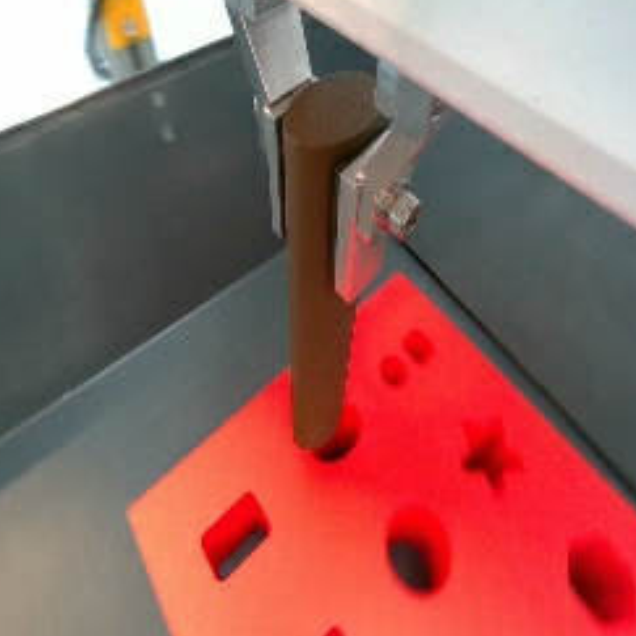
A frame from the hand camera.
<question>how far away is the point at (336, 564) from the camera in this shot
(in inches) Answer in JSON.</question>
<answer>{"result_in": 8.7}</answer>
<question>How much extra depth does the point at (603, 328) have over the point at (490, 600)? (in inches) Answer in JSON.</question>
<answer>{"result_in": 3.5}</answer>
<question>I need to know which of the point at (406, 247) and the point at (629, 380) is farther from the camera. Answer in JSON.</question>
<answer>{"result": "point at (406, 247)"}</answer>
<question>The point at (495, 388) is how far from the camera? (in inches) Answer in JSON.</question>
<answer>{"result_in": 10.8}</answer>
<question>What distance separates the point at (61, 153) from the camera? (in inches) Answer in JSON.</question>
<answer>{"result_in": 10.6}</answer>
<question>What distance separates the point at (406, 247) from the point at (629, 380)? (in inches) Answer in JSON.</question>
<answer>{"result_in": 7.7}</answer>
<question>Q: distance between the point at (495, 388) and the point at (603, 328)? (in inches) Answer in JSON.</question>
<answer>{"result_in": 3.9}</answer>
